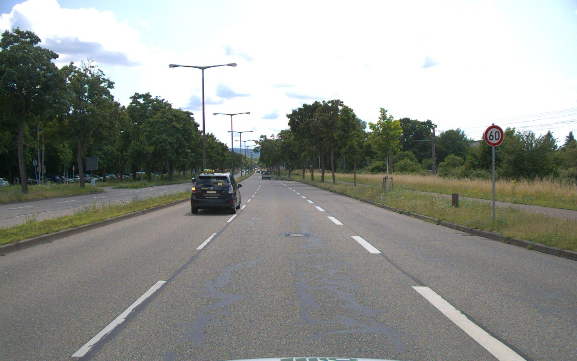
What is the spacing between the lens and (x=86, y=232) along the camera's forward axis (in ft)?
42.2

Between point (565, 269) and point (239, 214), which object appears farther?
point (239, 214)

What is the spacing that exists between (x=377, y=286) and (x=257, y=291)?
5.63 feet

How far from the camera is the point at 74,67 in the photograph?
4650cm

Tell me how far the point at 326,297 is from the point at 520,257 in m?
5.67

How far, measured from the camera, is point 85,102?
47.0 meters

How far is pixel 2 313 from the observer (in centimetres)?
537

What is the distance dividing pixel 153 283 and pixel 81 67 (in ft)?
148

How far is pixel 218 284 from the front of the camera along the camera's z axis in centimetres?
696

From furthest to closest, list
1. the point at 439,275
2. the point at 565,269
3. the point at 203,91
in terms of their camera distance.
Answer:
the point at 203,91 > the point at 565,269 > the point at 439,275

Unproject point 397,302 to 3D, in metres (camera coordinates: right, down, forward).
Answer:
(1.31, 1.49, 6.10)

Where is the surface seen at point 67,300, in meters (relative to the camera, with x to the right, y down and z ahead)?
(-2.81, 1.46, 6.03)

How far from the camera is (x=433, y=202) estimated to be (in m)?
19.9

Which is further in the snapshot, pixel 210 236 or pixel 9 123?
pixel 9 123

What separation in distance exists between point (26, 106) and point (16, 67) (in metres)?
4.19

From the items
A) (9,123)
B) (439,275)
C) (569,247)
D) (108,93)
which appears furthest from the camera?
(108,93)

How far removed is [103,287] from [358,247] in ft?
19.0

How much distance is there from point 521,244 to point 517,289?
17.9 feet

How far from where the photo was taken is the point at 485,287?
7037 millimetres

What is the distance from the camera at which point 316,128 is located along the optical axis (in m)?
53.6

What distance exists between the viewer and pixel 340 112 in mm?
52737

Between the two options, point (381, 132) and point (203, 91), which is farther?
point (203, 91)

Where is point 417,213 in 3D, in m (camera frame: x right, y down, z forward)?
(4.98, 1.37, 19.38)
